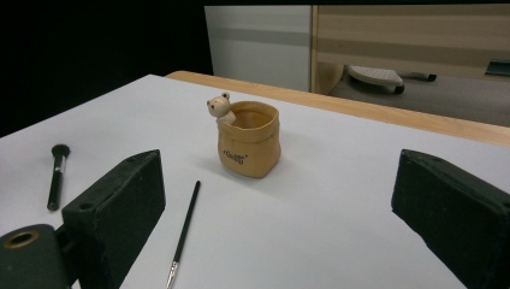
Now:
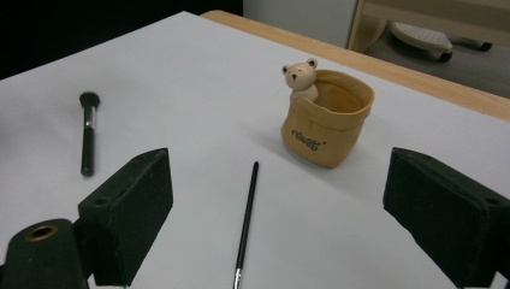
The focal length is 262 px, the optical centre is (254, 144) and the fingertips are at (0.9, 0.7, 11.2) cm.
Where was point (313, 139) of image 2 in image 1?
[237, 154]
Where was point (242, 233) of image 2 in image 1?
[181, 236]
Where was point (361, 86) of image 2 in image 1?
[270, 109]
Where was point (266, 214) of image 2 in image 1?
[203, 220]
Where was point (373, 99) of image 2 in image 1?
[277, 116]
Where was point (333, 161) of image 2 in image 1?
[259, 172]
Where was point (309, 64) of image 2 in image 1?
[223, 96]
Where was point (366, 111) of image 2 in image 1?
[271, 125]
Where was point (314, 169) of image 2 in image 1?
[247, 181]
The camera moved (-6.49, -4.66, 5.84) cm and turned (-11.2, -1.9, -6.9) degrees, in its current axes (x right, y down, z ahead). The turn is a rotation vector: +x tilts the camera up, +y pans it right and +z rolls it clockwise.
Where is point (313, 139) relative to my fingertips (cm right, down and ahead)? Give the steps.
Same point in image 1: (237, 154)
Lens distortion: small
With the camera's turn undone = (237, 154) rotated by (11.2, 1.9, 6.9) degrees = (248, 101)
Disparity in x = 248 - 313 = -65 px
Pixels from centre = 248 - 254 = -6 px
Depth = (focal length · move right - pixels from centre · move ahead) / disparity = (262 · (-6.49) - (-6) · 5.84) / (-65) = (-1700.38 - (-35.04)) / (-65) = -1665.34 / (-65) = 25.6 cm
Right of the camera = (x - centre x) · depth / focal length = (313 - 254) · 25.6 / 262 = 5.8 cm
Down from the camera = (y - centre y) · depth / focal length = (139 - 144) · 25.6 / 262 = -0.5 cm
From the fingertips = (right, down, depth) - fingertips = (5.8, -0.5, 25.6) - (0.9, 0.7, 11.2) = (4.9, -1.2, 14.4) cm
Between the fingers? no
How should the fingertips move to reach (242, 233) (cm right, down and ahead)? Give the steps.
Same point in image 1: (181, 236)
Lens distortion: small
With the camera's turn undone = (181, 236) rotated by (11.2, 1.9, 6.9) degrees = (186, 173)
Disparity in y = 173 - 233 = -60 px
Pixels from centre = 173 - 144 = 29 px
Depth = (focal length · move down - pixels from centre · move ahead) / disparity = (262 · (-4.66) - 29 · 5.84) / (-60) = (-1220.92 - 169.36) / (-60) = -1390.28 / (-60) = 23.2 cm
Right of the camera = (x - centre x) · depth / focal length = (242 - 254) · 23.2 / 262 = -1.1 cm
Down from the camera = (y - centre y) · depth / focal length = (233 - 144) · 23.2 / 262 = 7.9 cm
From the fingertips = (right, down, depth) - fingertips = (-1.1, 7.9, 23.2) - (0.9, 0.7, 11.2) = (-2.0, 7.2, 12.0) cm
Between the fingers? no
